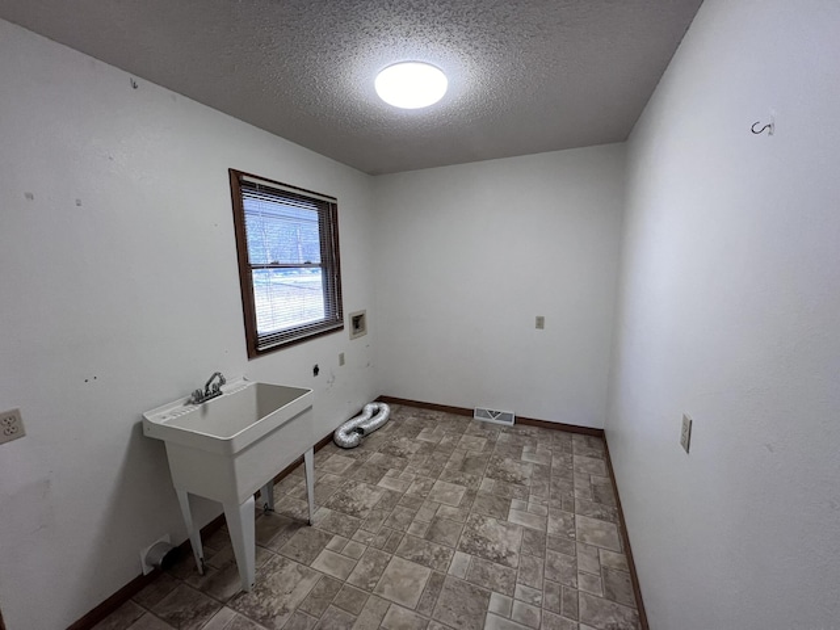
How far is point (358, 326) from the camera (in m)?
3.297
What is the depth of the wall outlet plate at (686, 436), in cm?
112.4
